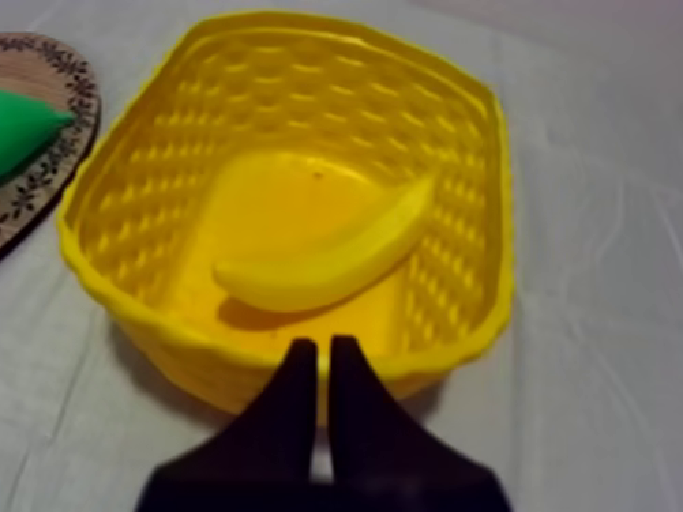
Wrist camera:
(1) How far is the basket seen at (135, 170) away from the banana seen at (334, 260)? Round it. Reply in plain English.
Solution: The direct distance between the basket seen at (135, 170) and the banana seen at (334, 260) works out to 12 cm.
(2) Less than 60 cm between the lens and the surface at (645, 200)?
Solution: Yes.
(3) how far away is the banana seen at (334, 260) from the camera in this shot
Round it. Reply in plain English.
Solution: The banana seen at (334, 260) lies at roughly 29 cm from the camera.
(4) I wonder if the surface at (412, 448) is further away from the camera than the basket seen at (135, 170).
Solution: No.
